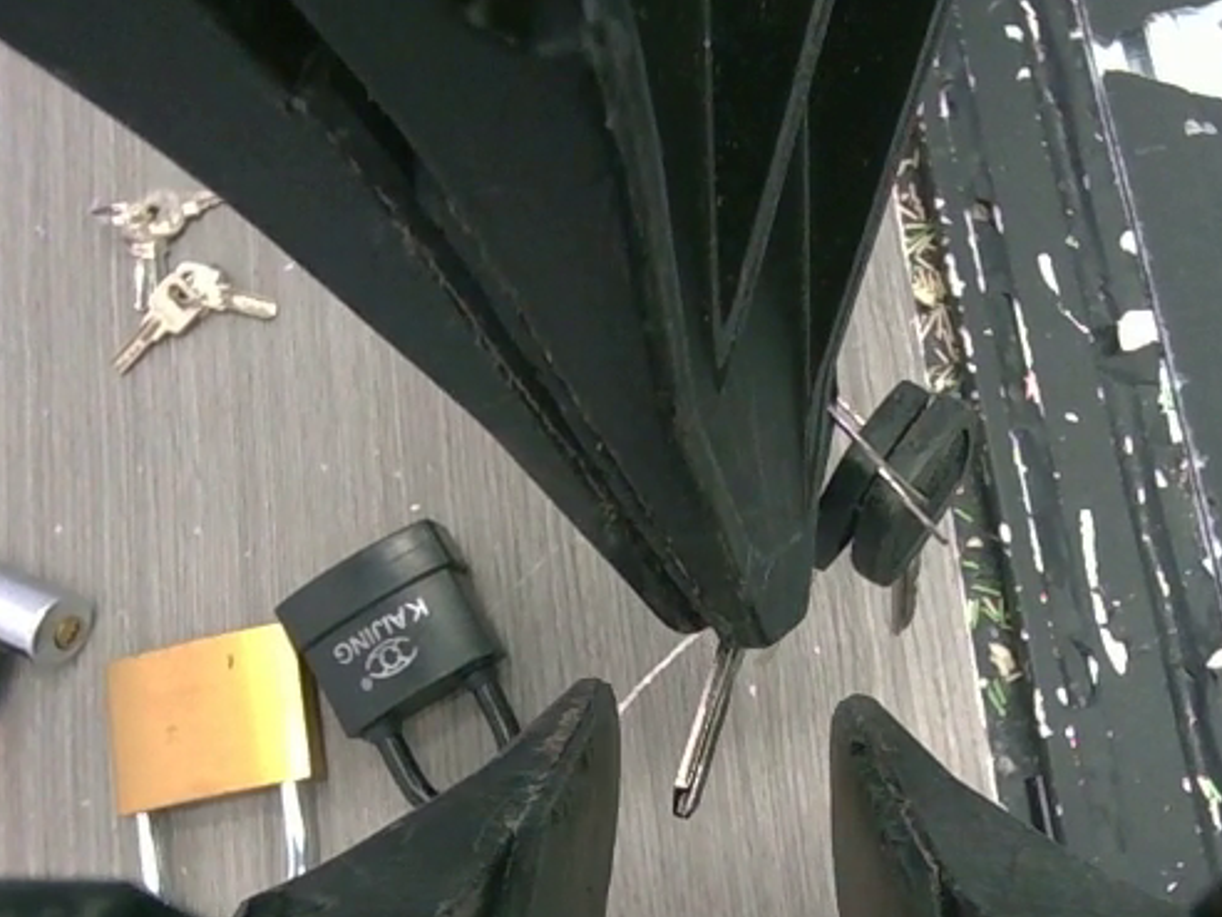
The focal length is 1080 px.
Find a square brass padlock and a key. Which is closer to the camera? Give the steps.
Square brass padlock: pixel (209, 697), depth ≈ 33.5 cm
Key: pixel (172, 304), depth ≈ 37.7 cm
Depths: 33.5 < 37.7
Answer: square brass padlock
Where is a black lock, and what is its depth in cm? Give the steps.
Location: (386, 622)
Opposite edges: (333, 710), (489, 621)
Span in the image = √((489 − 333)² + (710 − 621)²) = 180 px
Physical span ≈ 5.4 cm
Depth = focal length × physical span ÷ span in the image = 1080 × 5.4 ÷ 180 = 32.4 cm
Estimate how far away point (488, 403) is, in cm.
9.2
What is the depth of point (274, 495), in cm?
36.4
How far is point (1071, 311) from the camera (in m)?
0.34
